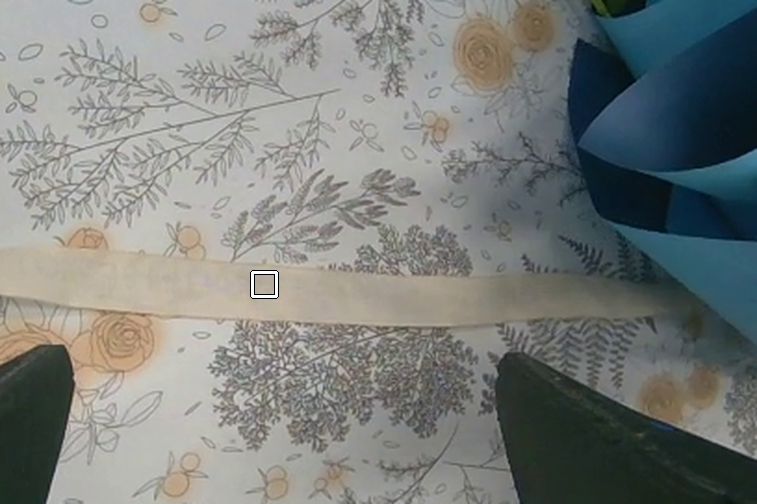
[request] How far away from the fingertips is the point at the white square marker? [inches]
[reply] About 7.2 inches straight-line.
